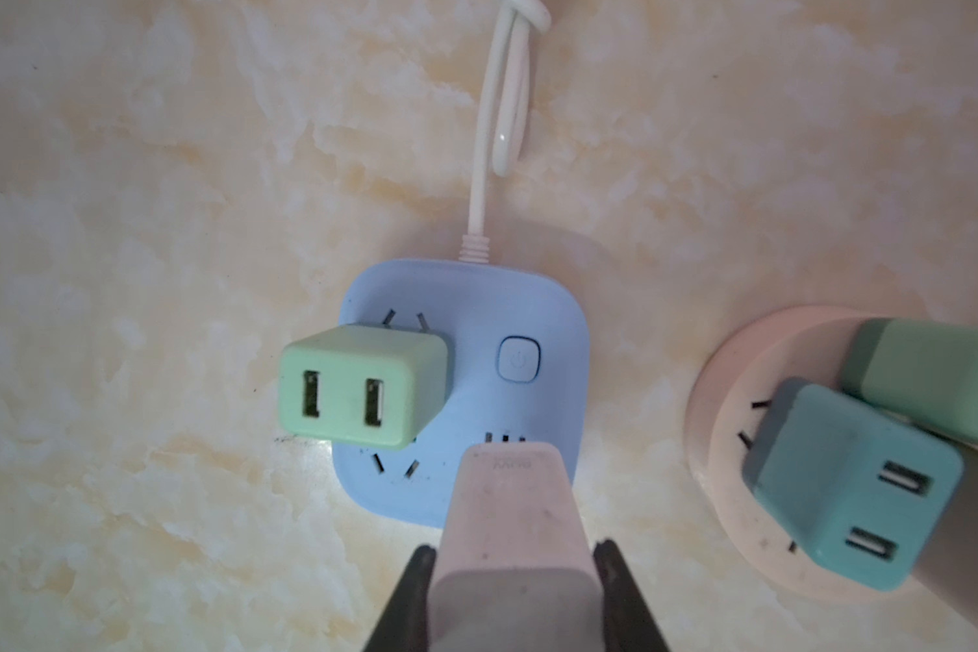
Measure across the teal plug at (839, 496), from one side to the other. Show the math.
Real size ≈ 4.0 cm
Edge pixels: (810, 558), (880, 412)
Size in pixels = √((880 − 810)² + (558 − 412)²) = 162 px
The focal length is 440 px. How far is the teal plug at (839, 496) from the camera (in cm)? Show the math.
Distance = focal length × real size / size in pixels = 440 × 4.0 / 162 = 10.9 cm
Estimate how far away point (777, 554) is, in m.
0.16
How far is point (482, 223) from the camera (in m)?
0.17
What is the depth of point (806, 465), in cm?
12.7
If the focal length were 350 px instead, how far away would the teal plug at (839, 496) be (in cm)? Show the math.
Distance = focal length × real size / size in pixels = 350 × 4.0 / 162 = 8.6 cm
